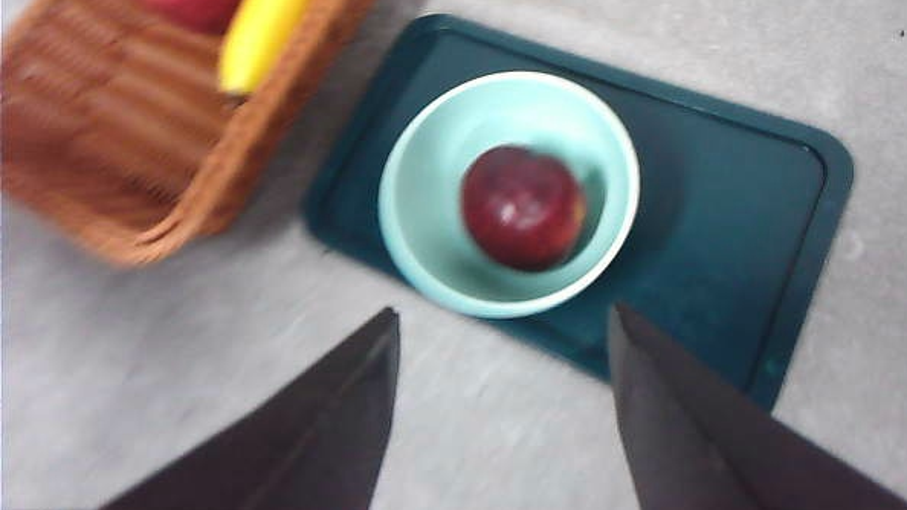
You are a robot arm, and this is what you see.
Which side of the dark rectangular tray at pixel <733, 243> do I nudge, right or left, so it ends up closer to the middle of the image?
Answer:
right
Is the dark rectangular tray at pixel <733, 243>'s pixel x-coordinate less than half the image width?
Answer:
no
